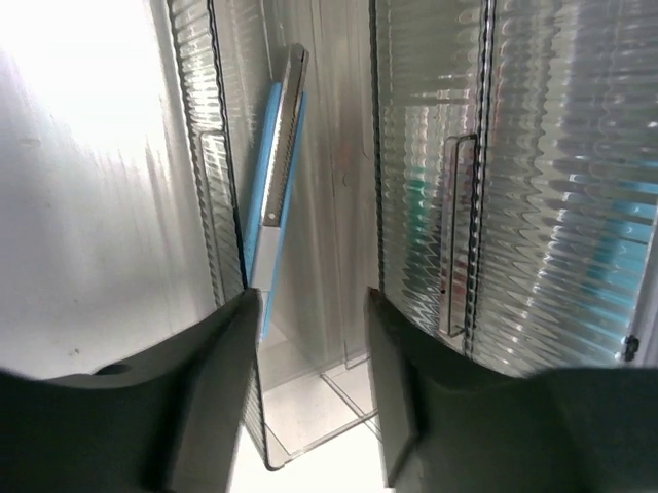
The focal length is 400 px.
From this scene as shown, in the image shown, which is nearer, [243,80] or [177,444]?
[177,444]

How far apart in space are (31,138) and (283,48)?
0.110m

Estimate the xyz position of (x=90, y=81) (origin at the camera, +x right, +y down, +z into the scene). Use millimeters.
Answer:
(-91, -65, 152)

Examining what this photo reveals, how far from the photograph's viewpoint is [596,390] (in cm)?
3.3

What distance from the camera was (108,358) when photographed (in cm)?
18.6

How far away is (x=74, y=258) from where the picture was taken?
166mm

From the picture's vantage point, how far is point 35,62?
5.58 inches

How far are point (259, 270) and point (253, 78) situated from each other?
9.2 cm

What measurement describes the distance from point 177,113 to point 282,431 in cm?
19.8

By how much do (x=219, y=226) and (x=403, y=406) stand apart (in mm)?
142

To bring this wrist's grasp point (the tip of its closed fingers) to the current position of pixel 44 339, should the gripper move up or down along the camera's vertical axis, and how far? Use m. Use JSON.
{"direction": "down", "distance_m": 0.020}

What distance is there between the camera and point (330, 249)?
9.17 inches

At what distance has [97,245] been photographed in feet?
0.556

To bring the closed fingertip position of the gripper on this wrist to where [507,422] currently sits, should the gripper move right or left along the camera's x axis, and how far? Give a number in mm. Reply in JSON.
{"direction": "right", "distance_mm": 24}

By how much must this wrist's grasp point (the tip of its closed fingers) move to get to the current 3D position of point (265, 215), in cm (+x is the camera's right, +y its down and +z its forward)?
(-2.5, -3.5, 4.7)

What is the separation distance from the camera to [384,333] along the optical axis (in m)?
0.102

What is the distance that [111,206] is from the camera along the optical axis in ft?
0.551

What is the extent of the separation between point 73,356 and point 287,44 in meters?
0.171

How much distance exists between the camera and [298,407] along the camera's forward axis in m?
0.258

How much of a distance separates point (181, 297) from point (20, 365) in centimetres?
6.9

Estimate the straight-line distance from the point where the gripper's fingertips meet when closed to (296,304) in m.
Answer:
0.085

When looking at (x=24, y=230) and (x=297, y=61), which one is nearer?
(x=24, y=230)

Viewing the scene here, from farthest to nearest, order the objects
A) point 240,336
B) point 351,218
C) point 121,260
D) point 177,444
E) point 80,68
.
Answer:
point 351,218 → point 121,260 → point 80,68 → point 240,336 → point 177,444

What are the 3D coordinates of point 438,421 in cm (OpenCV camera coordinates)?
(1.4, 2.2, 5.2)

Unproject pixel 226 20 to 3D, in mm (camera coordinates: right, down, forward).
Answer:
(-43, -99, 169)

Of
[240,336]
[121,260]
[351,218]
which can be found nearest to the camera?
[240,336]

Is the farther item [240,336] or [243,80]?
[243,80]
